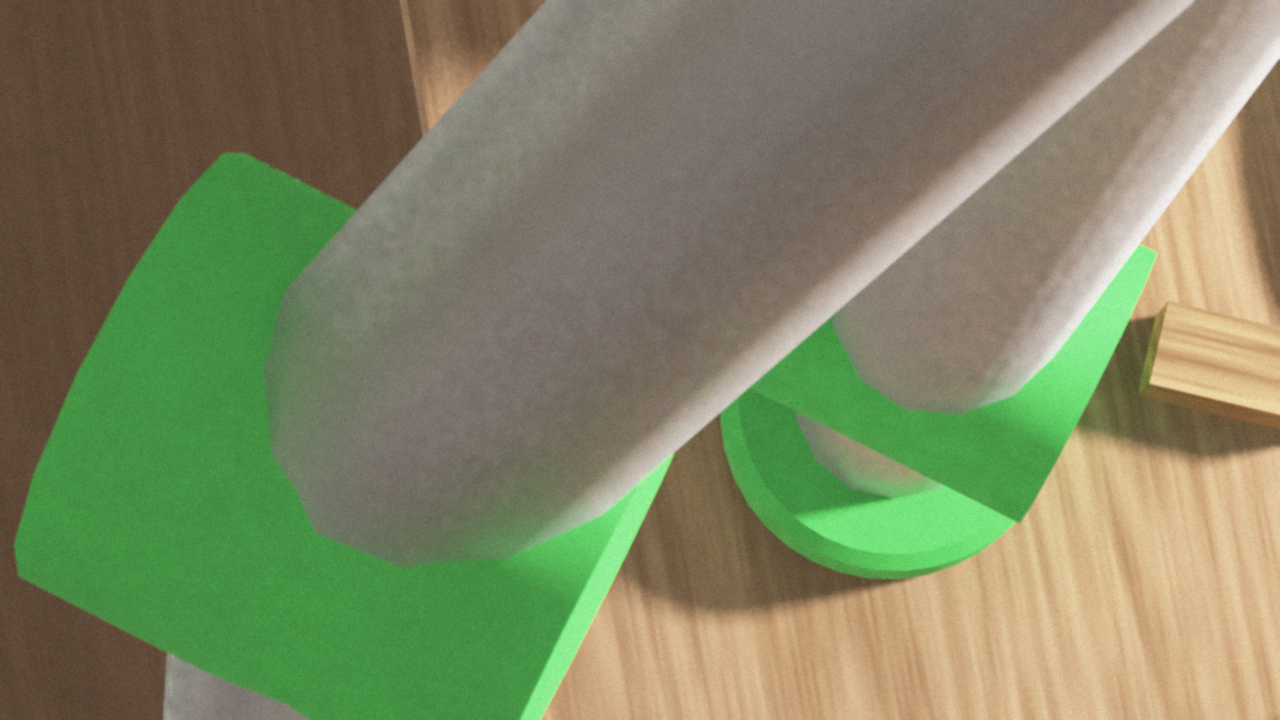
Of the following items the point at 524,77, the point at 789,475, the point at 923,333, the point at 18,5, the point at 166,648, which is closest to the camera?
the point at 524,77

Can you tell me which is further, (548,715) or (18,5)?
(18,5)

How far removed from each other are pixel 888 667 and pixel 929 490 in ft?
0.189

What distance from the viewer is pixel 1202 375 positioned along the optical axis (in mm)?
1038

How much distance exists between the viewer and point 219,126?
1.762 m

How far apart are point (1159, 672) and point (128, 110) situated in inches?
32.40

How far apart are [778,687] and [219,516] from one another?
53.4 cm

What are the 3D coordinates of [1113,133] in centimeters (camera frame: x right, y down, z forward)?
(6.7, -3.2, 55.5)

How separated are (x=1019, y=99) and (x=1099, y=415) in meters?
0.641

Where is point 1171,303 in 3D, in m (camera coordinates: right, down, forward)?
(0.140, -0.015, 1.040)

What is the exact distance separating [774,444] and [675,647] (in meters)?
0.067

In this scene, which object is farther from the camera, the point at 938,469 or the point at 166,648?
the point at 938,469

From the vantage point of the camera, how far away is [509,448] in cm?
49.9

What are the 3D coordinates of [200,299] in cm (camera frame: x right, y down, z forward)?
(-5.9, -0.8, 53.2)

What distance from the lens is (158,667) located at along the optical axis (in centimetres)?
172.8

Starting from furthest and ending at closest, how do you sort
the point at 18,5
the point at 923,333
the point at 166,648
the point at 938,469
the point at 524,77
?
1. the point at 18,5
2. the point at 938,469
3. the point at 923,333
4. the point at 166,648
5. the point at 524,77

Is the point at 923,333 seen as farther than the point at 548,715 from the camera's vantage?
No

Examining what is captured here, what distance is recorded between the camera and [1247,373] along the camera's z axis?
1.038 m

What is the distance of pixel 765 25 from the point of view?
430 millimetres

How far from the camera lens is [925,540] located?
3.353 feet

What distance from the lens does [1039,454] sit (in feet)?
2.788

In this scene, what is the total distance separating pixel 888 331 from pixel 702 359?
0.307 meters

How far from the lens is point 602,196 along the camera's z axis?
18.11 inches
